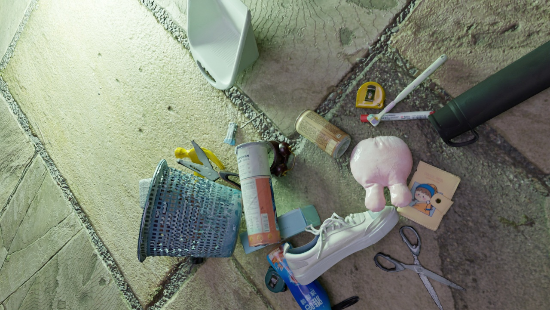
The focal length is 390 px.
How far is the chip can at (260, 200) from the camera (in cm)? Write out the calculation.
Opposite edges: (254, 141), (268, 243)
True size across the view: about 21.9 cm
Apparent size = sqrt((268 - 254)^2 + (243 - 141)^2) = 103 px
Distance = focal length * true size / apparent size = 390 * 21.9 / 103 = 82.9 cm
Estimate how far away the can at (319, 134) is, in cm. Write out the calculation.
Opposite edges: (298, 116), (346, 149)
True size across the view: about 12.6 cm
Apparent size = sqrt((346 - 298)^2 + (149 - 116)^2) = 58 px
Distance = focal length * true size / apparent size = 390 * 12.6 / 58 = 84.7 cm
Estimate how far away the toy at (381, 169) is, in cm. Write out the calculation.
Opposite edges: (380, 136), (380, 211)
True size across the view: about 14.7 cm
Apparent size = 211 - 136 = 75 px
Distance = focal length * true size / apparent size = 390 * 14.7 / 75 = 76.4 cm
